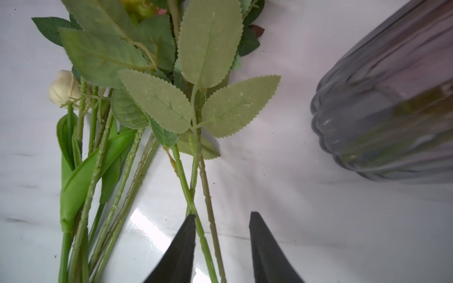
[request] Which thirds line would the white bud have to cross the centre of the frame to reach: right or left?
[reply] right
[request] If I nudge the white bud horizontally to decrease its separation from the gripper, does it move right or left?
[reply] right
